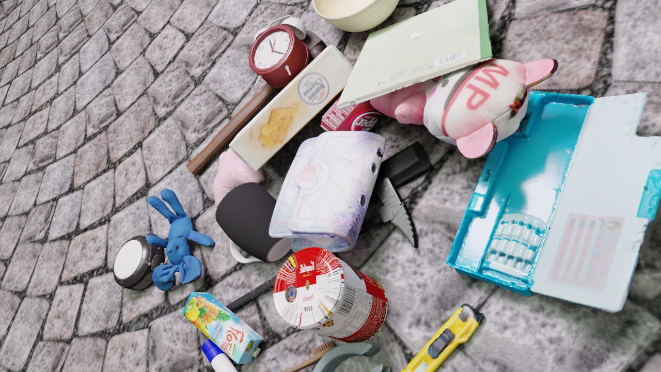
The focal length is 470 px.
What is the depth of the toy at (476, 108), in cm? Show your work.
Edges: (388, 116), (556, 60)
Physical size ≈ 21.0 cm
Apparent size = √((556 - 388)² + (116 - 60)²) = 177 px
Distance = focal length · physical size / apparent size = 470 · 21.0 / 177 = 55.8 cm
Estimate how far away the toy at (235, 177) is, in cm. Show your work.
Edges: (214, 199), (262, 173)
Physical size ≈ 8.7 cm
Apparent size = √((262 - 214)² + (199 - 173)²) = 55 px
Distance = focal length · physical size / apparent size = 470 · 8.7 / 55 = 74.3 cm
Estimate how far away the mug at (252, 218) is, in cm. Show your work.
Edges: (230, 191), (283, 256)
Physical size ≈ 12.1 cm
Apparent size = √((283 - 230)² + (256 - 191)²) = 84 px
Distance = focal length · physical size / apparent size = 470 · 12.1 / 84 = 67.7 cm
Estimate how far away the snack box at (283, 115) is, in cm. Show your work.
Edges: (240, 158), (345, 58)
Physical size ≈ 21.9 cm
Apparent size = √((345 - 240)² + (158 - 58)²) = 145 px
Distance = focal length · physical size / apparent size = 470 · 21.9 / 145 = 71.0 cm
